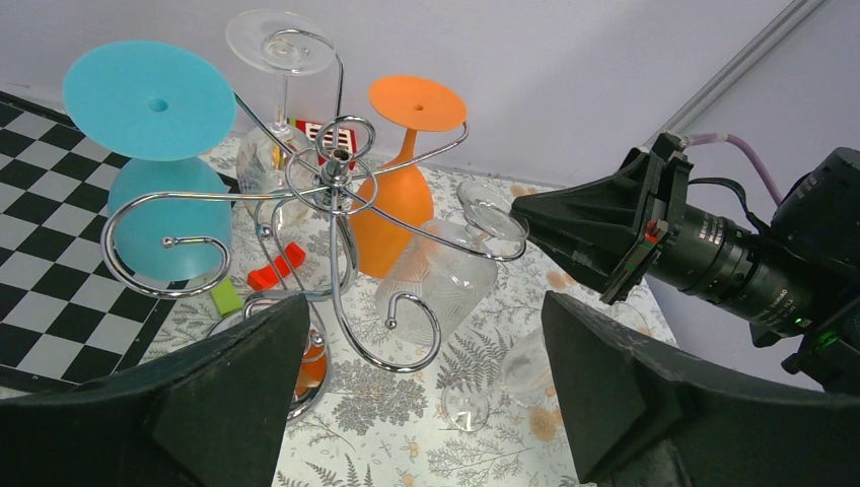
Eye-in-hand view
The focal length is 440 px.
**Question:** can u tell if the chessboard @ (79,324) is left or right of gripper
**Answer:** Left.

**Question:** What's the approach-axis offset to the chessboard @ (79,324) from the fingertips?
**Answer:** 13.3 cm.

